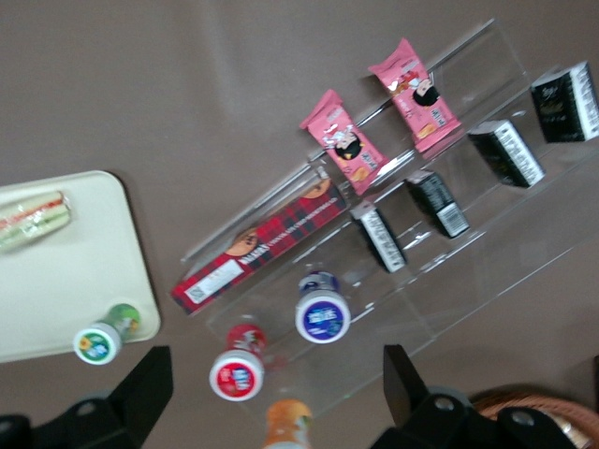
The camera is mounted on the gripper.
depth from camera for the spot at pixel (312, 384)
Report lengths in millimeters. Depth: 588 millimeters.
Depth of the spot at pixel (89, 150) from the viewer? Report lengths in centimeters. The spot at pixel (89, 150) sits about 50.9 centimeters away.
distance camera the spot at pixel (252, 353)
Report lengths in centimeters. 40.9 centimeters from the camera.
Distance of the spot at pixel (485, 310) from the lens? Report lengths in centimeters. The camera is 55.8 centimeters from the spot at pixel (485, 310).
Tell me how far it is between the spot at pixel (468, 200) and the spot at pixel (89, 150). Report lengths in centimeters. Somewhere around 54.9 centimeters.
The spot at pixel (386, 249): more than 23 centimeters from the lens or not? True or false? True.
